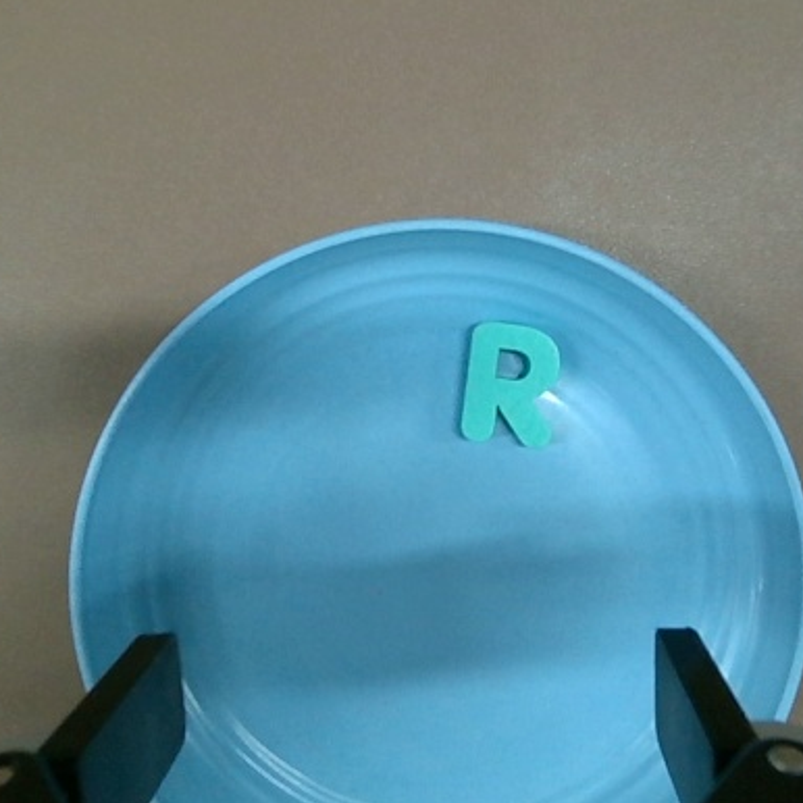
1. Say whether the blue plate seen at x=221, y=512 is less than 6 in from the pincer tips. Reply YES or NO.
YES.
